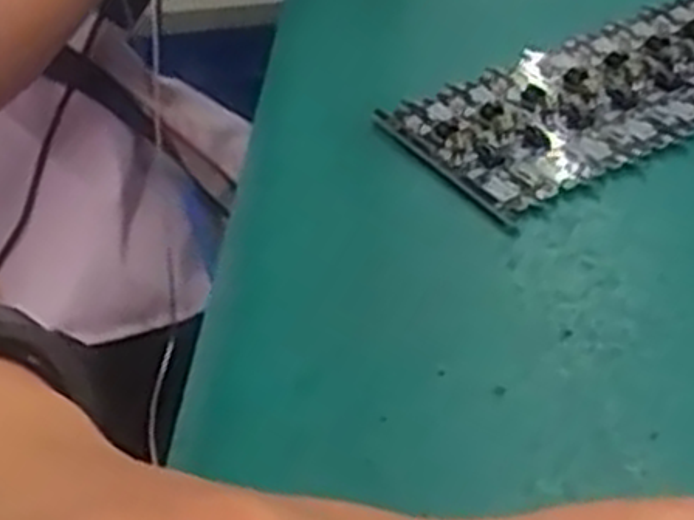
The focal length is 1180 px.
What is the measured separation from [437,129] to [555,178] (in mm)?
47

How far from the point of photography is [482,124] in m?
0.357

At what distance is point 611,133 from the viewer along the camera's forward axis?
34.4 centimetres

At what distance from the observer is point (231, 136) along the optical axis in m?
0.779

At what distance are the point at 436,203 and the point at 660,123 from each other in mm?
70

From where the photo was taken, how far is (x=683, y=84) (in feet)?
1.172

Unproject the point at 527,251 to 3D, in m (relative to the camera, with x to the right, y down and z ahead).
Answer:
(0.048, -0.002, 0.308)

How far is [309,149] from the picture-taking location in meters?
0.375

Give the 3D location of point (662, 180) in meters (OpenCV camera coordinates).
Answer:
(0.088, -0.022, 0.324)

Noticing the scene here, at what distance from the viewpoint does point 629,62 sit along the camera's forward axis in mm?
371

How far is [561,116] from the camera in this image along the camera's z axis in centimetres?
35.4

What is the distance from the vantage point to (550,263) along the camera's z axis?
301mm

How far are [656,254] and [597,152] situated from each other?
5.0 centimetres

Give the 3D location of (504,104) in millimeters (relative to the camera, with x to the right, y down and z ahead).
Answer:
(48, -47, 361)

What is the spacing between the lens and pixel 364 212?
1.164 ft
